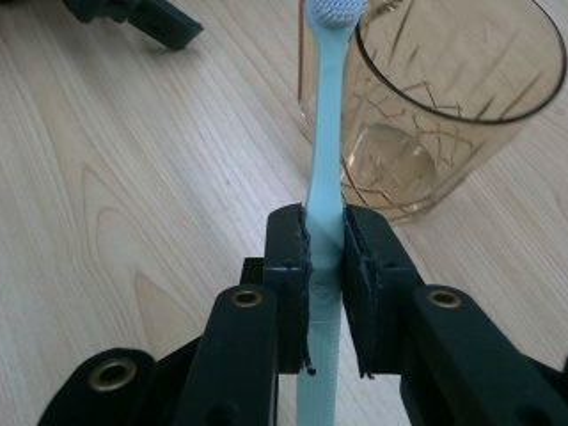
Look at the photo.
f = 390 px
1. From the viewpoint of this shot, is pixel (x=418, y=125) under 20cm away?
yes
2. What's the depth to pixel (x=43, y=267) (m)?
0.194m
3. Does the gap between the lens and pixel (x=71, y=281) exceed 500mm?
no
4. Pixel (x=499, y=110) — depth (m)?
0.170m
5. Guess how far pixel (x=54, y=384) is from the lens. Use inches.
6.8in
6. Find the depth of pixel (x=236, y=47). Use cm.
26.3cm
